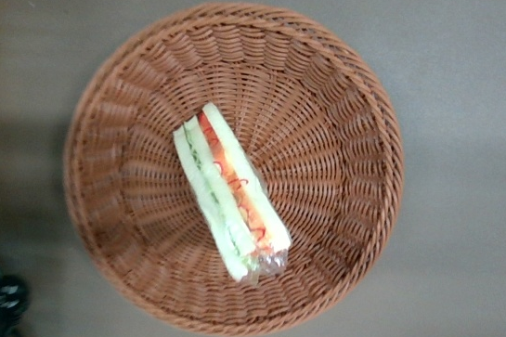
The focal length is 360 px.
The real-world width of the round wicker basket at pixel x=127, y=134 is close to 11.4 inches.
Out of the round wicker basket at pixel x=127, y=134 and the sandwich at pixel x=232, y=202, closest to the camera is the sandwich.
